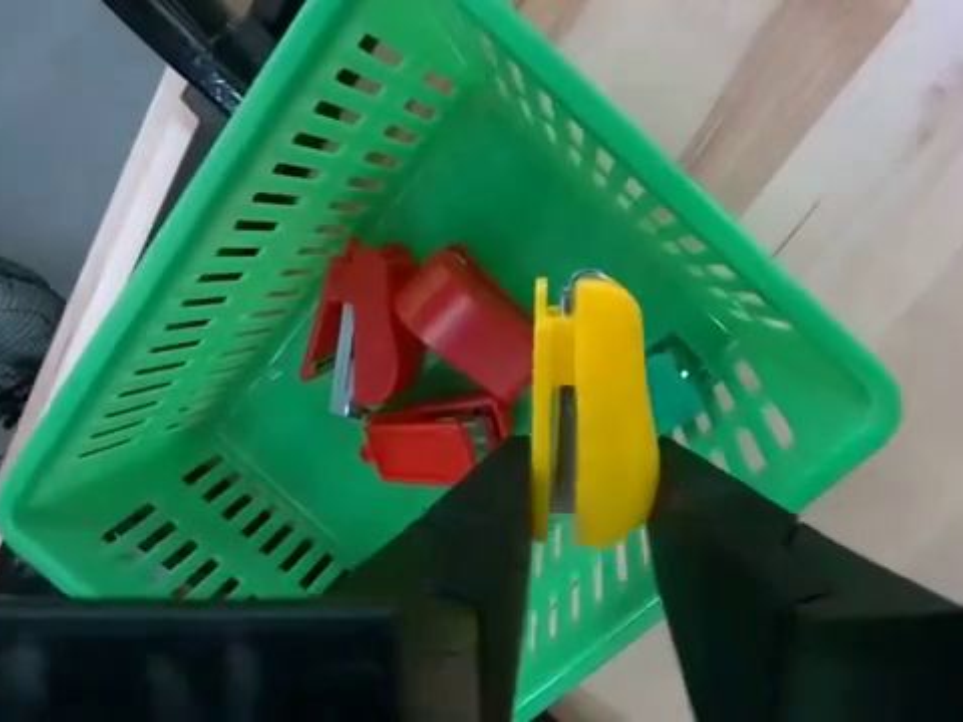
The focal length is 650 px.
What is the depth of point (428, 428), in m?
0.16
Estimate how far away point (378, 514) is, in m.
0.18
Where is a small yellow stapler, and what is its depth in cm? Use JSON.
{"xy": [592, 410], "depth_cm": 8.9}
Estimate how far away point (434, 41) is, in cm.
12.3
